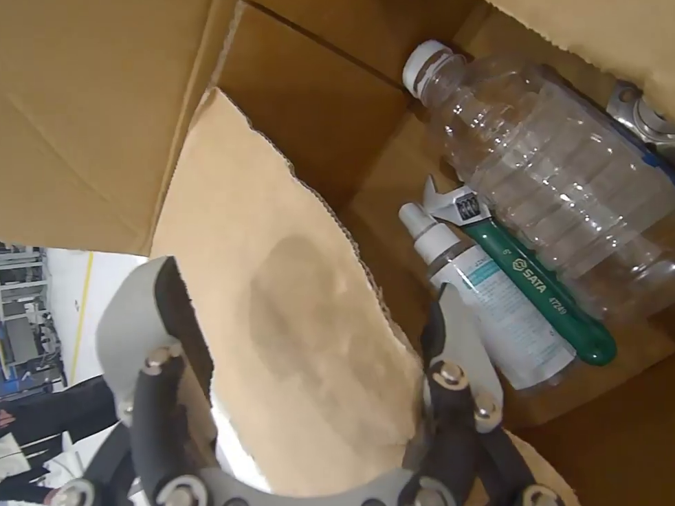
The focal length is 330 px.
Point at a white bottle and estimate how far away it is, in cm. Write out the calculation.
Pixel: (519, 339)
Endpoints: (400, 210), (556, 382)
Size in pixels = sqrt((556 - 400)^2 + (382 - 210)^2) = 232 px
Physical size ≈ 13.7 cm
Depth = focal length * physical size / size in pixels = 330 * 13.7 / 232 = 19.5 cm
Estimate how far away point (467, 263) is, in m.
0.19
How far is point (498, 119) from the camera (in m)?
0.16
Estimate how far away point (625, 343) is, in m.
0.17
